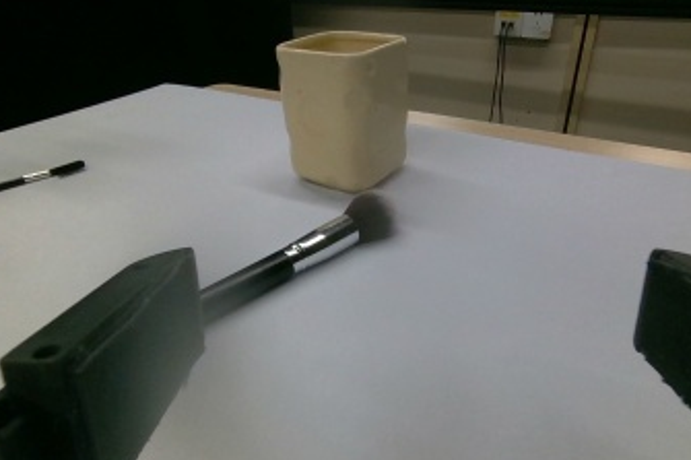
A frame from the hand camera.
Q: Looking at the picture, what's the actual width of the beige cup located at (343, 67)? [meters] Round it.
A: 0.10
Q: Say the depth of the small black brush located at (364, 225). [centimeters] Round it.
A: 29
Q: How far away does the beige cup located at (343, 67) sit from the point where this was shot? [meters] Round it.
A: 0.30
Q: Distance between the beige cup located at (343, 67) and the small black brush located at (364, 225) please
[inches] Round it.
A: 4
